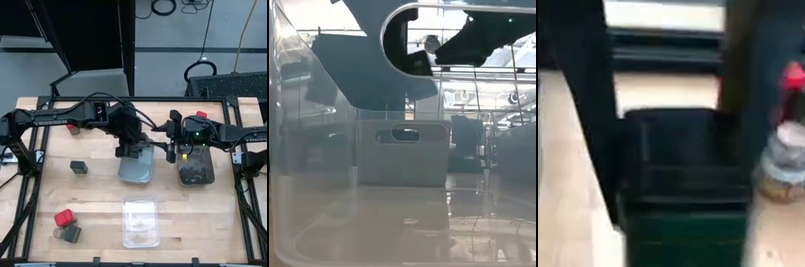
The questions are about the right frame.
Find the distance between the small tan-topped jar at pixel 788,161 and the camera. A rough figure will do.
Approximately 18 inches

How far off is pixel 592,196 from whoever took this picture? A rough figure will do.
Approximately 18 inches

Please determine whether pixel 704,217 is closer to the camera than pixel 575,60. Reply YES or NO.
YES

